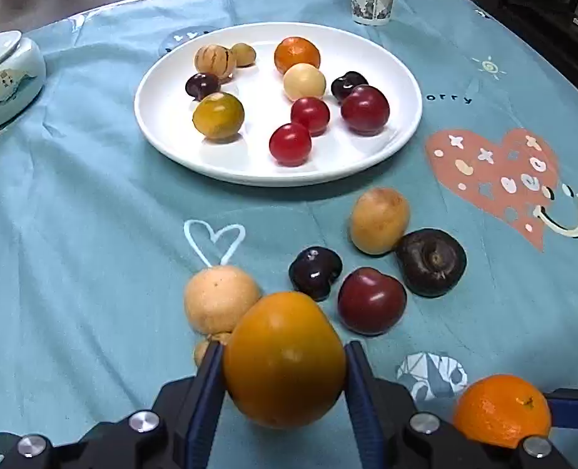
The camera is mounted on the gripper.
Query: Is pixel (346, 112) nearer the camera than pixel (78, 369), or is it the reverse? Tell me briefly.
Result: Of the two, pixel (346, 112) and pixel (78, 369), the one nearest the camera is pixel (78, 369).
Query: I need to know which of pixel (530, 367) and pixel (277, 355) is farther from the camera. Tell me briefly.
Result: Measured from the camera, the farther of pixel (530, 367) and pixel (277, 355) is pixel (530, 367).
Query: Any idea how far pixel (328, 198) is from pixel (530, 367)? Tell me briefly.
Result: Going straight from pixel (328, 198) to pixel (530, 367) covers 7 inches.
Query: Determine whether pixel (439, 373) is located at a distance greater than 3 inches from the camera. True or false?
Result: True
Query: How far is pixel (17, 278) from me, looking through this camera? Tell me briefly.
Result: In camera coordinates, pixel (17, 278) has a depth of 9 inches.
Query: What's the distance between pixel (17, 278) and pixel (277, 355)? Tell me briefly.
Result: As the crow flies, pixel (17, 278) to pixel (277, 355) is 10 inches.
Query: Find the distance between pixel (328, 198) and the camera. Tell me briefly.
Result: In camera coordinates, pixel (328, 198) has a depth of 11 inches.
